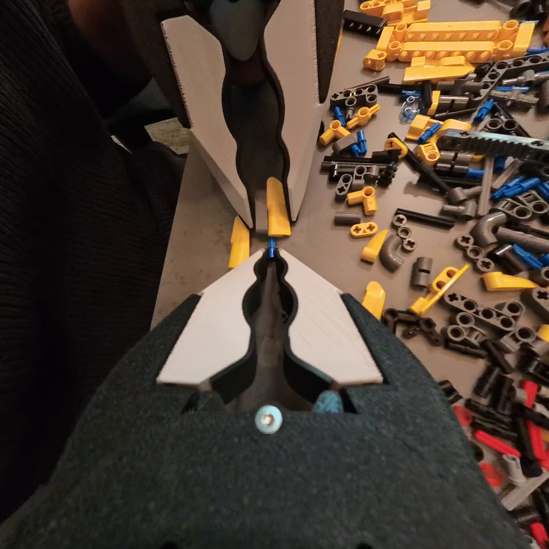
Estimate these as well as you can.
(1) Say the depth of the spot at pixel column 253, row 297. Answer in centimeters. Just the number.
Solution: 10.2
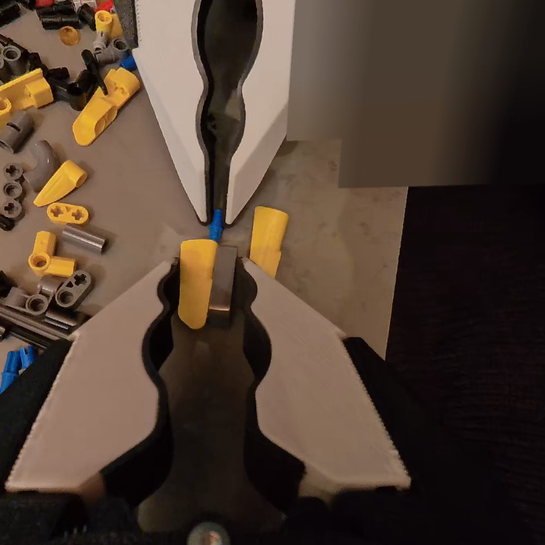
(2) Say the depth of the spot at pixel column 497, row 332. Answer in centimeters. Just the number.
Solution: 21.3
